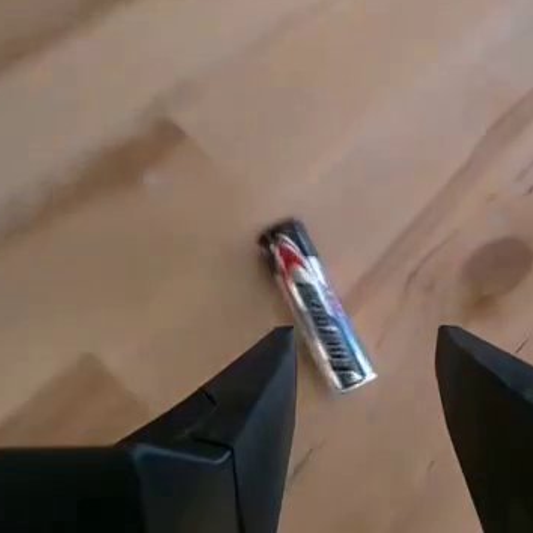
Q: What's the grasp width for the silvery battery (centimetres)? Return JSON.
A: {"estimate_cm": 1.3}
Q: what length is the silvery battery
Measure in centimetres. Return JSON.
A: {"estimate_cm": 5.2}
